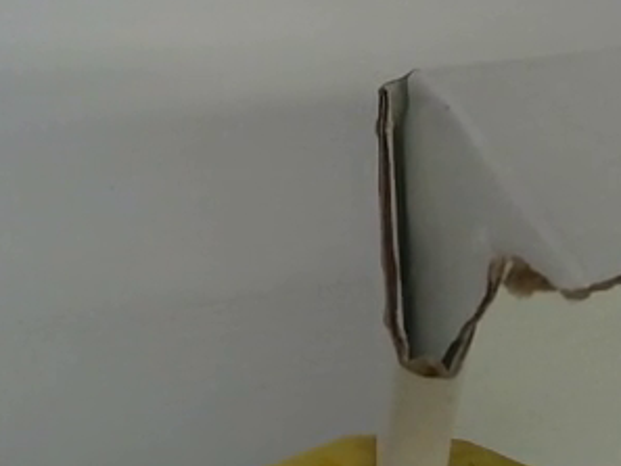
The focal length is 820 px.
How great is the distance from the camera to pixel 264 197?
0.304m

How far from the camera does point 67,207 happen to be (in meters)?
0.297

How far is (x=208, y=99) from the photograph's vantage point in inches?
13.02

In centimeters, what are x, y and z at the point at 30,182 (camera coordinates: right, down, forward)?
(-9.8, -1.8, 30.2)

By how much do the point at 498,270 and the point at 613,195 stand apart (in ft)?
0.045

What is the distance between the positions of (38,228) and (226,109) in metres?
0.084

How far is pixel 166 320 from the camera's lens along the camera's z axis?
27.4cm

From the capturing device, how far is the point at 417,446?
0.233 feet

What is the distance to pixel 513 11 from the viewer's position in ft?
1.229

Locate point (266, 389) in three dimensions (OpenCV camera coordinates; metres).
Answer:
(-0.013, 0.048, 0.262)

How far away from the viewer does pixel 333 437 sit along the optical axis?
0.255 meters

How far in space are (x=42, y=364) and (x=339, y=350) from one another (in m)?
0.091

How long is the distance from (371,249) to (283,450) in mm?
78

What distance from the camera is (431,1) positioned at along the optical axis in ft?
1.229

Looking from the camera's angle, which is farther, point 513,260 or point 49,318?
point 49,318

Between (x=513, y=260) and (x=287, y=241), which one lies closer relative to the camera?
(x=513, y=260)

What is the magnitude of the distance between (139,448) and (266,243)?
80 millimetres

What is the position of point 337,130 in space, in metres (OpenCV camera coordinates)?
(0.011, -0.041, 0.325)

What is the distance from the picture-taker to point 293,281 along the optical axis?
0.285 meters

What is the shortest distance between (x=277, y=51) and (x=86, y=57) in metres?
0.077
